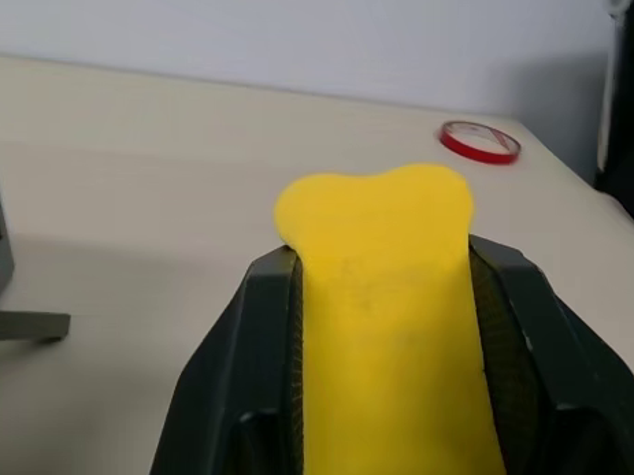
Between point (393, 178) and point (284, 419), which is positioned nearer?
point (284, 419)

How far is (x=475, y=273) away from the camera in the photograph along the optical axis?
9.1cm

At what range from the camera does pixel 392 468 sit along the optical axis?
8.1 cm

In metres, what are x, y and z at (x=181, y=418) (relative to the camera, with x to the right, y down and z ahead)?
(-0.015, 0.021, 0.063)

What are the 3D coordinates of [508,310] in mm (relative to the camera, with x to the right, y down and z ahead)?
(26, 10, 74)

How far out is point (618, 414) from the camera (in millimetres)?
60

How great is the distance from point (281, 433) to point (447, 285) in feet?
0.138

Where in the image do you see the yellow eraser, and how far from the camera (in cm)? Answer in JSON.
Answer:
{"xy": [389, 334], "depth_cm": 9.0}

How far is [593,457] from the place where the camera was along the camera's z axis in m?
0.062

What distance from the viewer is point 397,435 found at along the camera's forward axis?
8.4 cm

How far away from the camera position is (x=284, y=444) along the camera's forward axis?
6.3 cm

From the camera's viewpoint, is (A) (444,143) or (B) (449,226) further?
(A) (444,143)

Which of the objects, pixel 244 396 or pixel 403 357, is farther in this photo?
pixel 403 357

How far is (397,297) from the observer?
92mm

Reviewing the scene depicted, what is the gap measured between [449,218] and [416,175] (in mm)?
11

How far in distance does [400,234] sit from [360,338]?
0.065ft

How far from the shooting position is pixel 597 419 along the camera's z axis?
0.061 meters

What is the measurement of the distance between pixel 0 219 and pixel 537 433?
24.1 cm
